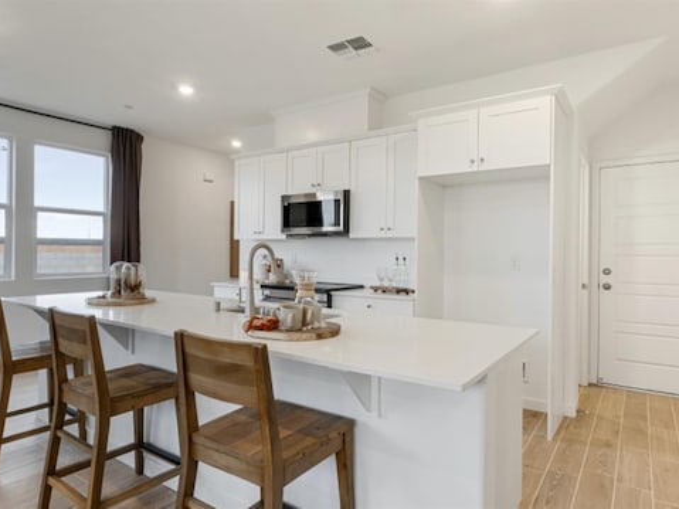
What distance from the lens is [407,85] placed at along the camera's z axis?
417 cm

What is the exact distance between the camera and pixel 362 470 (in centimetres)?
176

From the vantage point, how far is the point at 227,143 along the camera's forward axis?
615 cm

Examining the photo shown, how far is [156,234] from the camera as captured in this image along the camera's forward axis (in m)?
5.77

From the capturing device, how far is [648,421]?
359 cm

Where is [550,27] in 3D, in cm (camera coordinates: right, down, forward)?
(135, -146, 317)

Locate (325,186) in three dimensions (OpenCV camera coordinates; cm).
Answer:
(-15, -65, 446)

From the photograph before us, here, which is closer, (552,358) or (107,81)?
(552,358)

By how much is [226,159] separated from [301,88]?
2929mm

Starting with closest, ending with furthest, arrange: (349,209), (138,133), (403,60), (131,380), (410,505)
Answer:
(410,505), (131,380), (403,60), (349,209), (138,133)

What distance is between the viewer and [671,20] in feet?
10.2

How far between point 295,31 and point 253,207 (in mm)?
2204

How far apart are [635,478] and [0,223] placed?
211 inches

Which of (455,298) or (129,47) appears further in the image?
(455,298)

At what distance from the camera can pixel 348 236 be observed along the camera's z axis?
4.41 metres

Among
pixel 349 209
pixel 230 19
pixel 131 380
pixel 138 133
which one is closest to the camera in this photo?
pixel 131 380

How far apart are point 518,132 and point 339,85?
160 centimetres

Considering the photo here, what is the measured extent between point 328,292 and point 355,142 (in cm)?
139

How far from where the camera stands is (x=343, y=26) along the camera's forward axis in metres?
3.05

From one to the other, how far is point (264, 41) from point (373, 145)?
4.51ft

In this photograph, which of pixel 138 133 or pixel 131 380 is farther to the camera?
pixel 138 133

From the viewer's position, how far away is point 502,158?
11.0ft

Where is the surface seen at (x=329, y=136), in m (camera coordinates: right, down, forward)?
(-0.11, -1.12, 4.49)
